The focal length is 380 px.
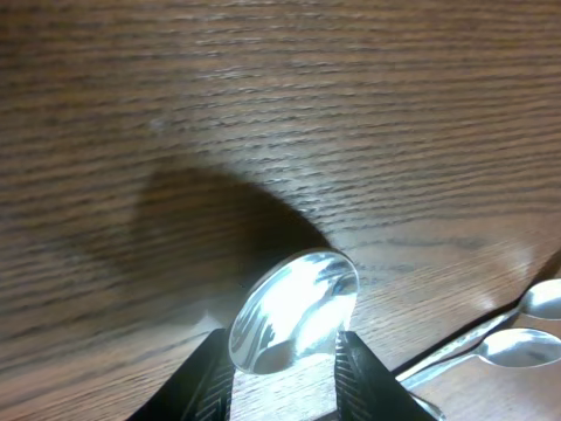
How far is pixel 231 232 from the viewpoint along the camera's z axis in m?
0.094

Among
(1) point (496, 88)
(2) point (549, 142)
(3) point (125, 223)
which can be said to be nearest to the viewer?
(3) point (125, 223)

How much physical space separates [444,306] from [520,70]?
93 mm

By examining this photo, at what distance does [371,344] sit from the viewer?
0.471ft

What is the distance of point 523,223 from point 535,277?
0.046 metres

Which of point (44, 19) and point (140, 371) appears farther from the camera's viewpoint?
point (140, 371)

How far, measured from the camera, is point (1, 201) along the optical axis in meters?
0.069

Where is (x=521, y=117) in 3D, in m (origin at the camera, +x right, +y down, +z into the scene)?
(0.082, -0.031, 0.127)

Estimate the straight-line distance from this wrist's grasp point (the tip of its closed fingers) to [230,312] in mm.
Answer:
18

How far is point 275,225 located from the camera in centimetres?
9.9

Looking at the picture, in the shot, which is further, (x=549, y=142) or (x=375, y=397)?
(x=549, y=142)

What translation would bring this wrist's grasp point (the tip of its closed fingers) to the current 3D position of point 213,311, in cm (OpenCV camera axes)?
(-1.8, -0.7, 0.7)

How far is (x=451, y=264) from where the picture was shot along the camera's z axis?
14.6cm

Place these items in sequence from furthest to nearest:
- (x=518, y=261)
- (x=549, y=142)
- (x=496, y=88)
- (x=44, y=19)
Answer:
1. (x=518, y=261)
2. (x=549, y=142)
3. (x=496, y=88)
4. (x=44, y=19)

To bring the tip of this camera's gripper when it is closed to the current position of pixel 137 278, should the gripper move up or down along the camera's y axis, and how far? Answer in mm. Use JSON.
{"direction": "up", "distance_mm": 19}

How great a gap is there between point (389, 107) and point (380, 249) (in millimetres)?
46

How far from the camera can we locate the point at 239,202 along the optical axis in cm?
9.2

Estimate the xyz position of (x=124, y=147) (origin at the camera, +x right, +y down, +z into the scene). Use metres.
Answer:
(-0.031, -0.012, 0.075)

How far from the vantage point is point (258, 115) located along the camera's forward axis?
8.4cm

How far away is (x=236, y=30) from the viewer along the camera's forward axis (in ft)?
0.247

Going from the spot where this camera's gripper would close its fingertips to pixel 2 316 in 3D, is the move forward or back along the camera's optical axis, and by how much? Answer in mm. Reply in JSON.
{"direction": "back", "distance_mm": 17}

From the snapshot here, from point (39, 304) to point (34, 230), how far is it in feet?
0.058

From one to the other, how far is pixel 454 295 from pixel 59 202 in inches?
5.76

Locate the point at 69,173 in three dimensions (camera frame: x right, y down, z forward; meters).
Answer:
(-0.040, -0.007, 0.072)

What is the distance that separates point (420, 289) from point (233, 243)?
8.3 centimetres

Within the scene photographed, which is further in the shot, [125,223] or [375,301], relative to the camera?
[375,301]

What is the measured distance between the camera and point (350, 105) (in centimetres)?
9.4
